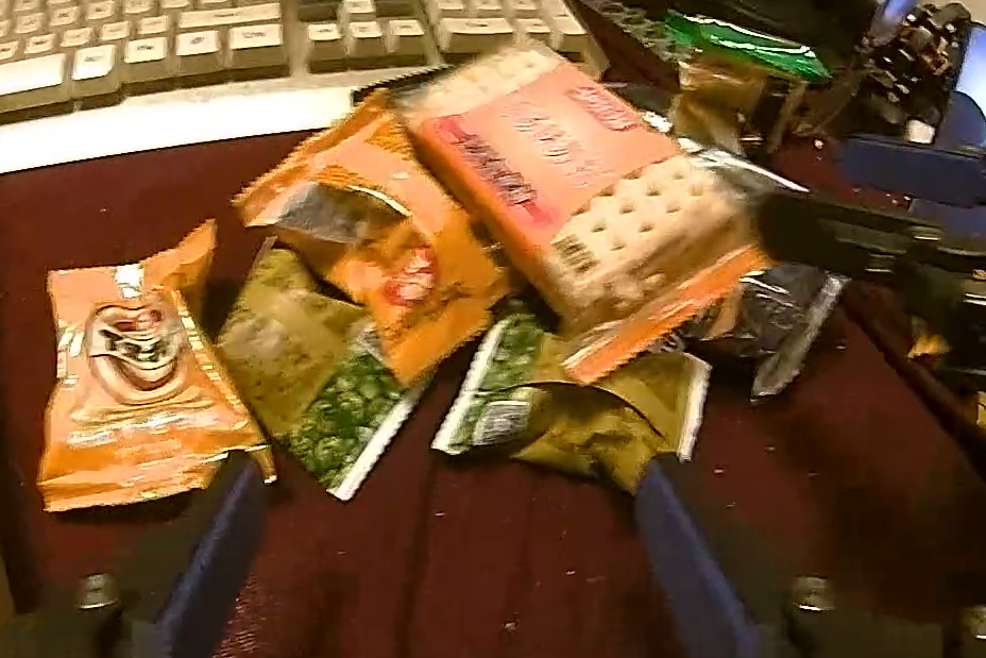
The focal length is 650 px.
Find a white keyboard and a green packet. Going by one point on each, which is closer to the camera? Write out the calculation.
White keyboard: pixel (198, 5), depth ≈ 27.3 cm
Green packet: pixel (304, 360), depth ≈ 17.0 cm
Depths: 17.0 < 27.3
Answer: green packet
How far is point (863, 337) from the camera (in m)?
0.22
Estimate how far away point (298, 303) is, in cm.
17.5
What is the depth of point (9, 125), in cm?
23.7
